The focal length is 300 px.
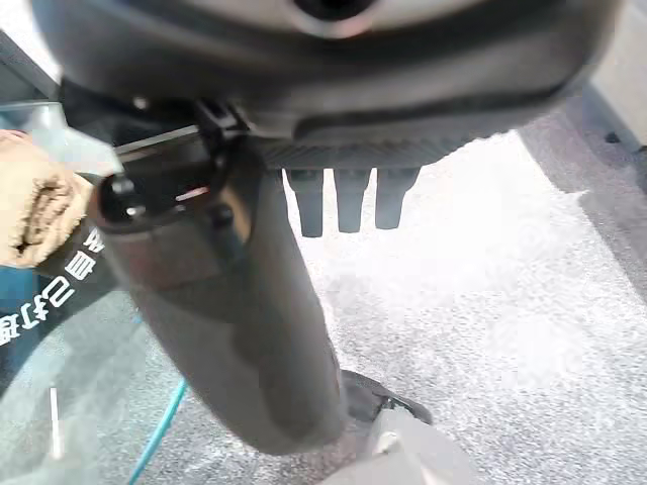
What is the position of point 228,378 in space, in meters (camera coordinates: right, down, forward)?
(-0.022, 0.028, 0.069)

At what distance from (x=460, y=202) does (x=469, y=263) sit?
13.8 cm

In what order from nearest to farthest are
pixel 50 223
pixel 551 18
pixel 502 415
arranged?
pixel 551 18 < pixel 50 223 < pixel 502 415

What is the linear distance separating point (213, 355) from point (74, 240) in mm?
378

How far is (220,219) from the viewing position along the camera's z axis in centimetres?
5.1

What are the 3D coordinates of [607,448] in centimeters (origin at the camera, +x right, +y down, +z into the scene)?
(43.1, 29.8, 46.1)

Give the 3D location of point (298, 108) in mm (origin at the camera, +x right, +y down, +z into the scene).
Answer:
(-4, -24, 51)

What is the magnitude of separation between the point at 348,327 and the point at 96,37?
57.9 centimetres

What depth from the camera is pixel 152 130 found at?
52 mm

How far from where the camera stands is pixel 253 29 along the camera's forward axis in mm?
41

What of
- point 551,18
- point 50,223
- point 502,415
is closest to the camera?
point 551,18

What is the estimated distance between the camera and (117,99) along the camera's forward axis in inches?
1.92

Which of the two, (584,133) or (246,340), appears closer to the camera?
(246,340)

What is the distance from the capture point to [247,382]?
71mm

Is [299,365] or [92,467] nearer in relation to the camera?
[299,365]

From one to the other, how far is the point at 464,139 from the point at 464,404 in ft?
1.869

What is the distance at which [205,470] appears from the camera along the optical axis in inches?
21.45

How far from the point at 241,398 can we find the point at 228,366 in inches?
0.48

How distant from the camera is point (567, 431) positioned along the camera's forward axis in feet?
1.567

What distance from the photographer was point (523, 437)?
485mm

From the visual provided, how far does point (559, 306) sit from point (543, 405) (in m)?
0.170

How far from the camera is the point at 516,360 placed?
523 mm
